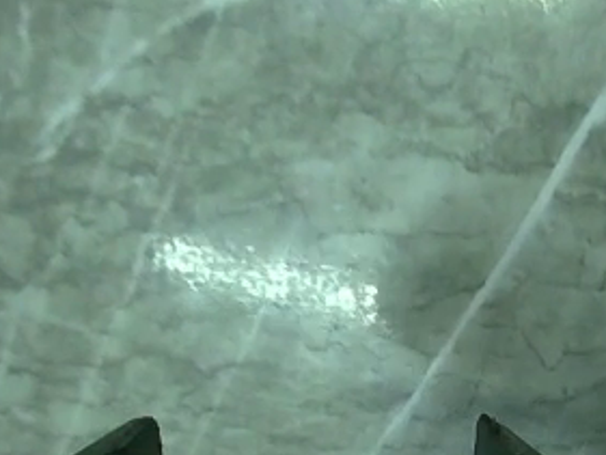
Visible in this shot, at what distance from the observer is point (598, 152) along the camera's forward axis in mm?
158

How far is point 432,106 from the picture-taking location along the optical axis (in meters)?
0.171

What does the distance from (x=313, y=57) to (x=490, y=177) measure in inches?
1.77

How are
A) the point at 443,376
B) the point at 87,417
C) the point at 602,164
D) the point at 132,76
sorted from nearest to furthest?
the point at 602,164 < the point at 443,376 < the point at 132,76 < the point at 87,417

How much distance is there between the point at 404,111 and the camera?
6.85 inches

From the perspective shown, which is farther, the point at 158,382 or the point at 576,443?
the point at 158,382

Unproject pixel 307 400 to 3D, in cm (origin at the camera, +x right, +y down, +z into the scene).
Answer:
(0.1, 4.0, 19.6)

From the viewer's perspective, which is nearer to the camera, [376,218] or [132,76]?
[376,218]

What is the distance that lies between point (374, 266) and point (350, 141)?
27 millimetres

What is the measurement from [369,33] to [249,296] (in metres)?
0.065

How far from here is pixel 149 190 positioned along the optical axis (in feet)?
0.678

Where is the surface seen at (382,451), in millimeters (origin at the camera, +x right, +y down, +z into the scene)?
(18, 51, 189)

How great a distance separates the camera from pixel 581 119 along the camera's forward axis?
0.158 meters

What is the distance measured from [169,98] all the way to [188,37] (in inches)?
0.56

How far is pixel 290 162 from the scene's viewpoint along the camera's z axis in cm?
18.8

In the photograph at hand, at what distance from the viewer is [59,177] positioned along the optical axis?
21.9 cm

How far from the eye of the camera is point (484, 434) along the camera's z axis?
0.432ft

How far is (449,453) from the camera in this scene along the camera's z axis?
7.14 inches

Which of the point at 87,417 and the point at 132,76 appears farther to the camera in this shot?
the point at 87,417

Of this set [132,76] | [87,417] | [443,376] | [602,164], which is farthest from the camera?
[87,417]

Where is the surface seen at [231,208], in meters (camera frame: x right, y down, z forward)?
(-0.016, -0.004, 0.197)

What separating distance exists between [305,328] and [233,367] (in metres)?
0.023
